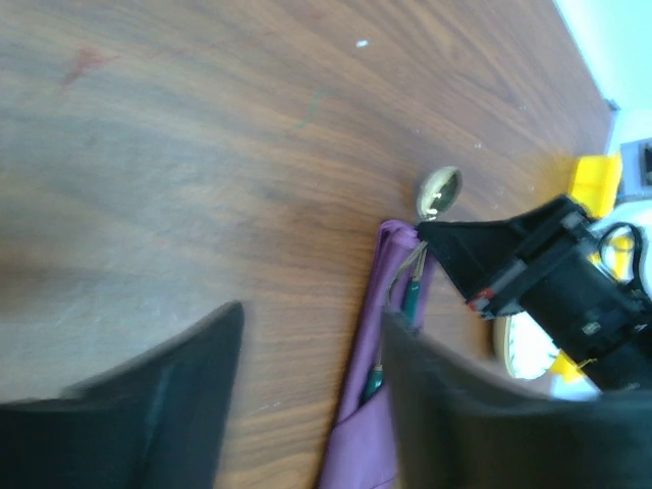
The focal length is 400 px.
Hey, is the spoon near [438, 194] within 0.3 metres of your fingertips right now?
yes
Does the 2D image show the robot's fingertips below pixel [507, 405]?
no
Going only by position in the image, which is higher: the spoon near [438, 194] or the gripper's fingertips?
the spoon near [438, 194]
